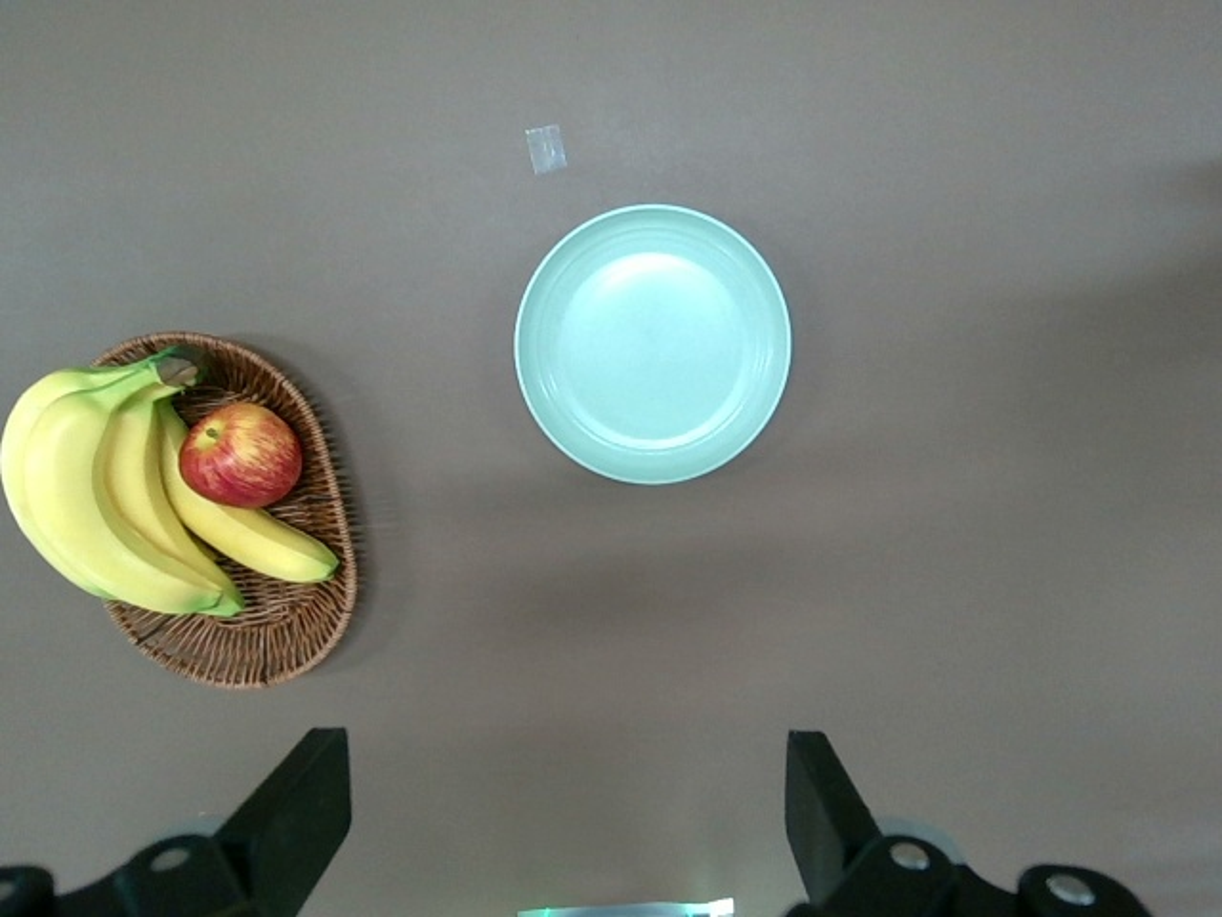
Q1. In the sentence 'the red apple located at column 239, row 459 is ___ than the plate located at column 652, row 339', which word makes the sentence false, smaller or bigger?
Options: bigger | smaller
A1. bigger

Q2. Could the robot's hand more easily wrap fully around the plate located at column 652, row 339 than around the red apple located at column 239, row 459?
Options: yes | no
A2. no

Q3. Drag the red apple located at column 239, row 459 horizontally toward the nearest side edge of the frame. Which of its sides is at the back, left or right?
Options: right | left
A3. right

Q4. I want a half-size crop that includes the red apple located at column 239, row 459. Which half do I discard, left or right?
Options: right | left
A4. right

Q5. Cutting the print down the middle and keeping only the right piece, would you still have most of the brown wicker basket located at column 287, row 629?
Options: yes | no
A5. no

